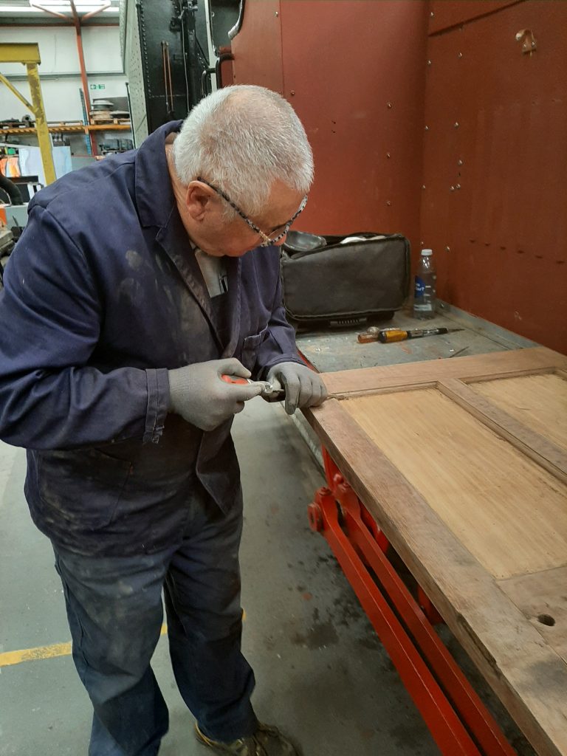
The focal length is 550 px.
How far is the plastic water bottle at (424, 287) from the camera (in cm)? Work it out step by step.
Edges: (424, 249), (424, 318)
Actual size ≈ 33.4 cm
Apparent size = 318 - 249 = 69 px
Distance from the camera = focal length · actual size / apparent size = 550 · 33.4 / 69 = 266.2 cm
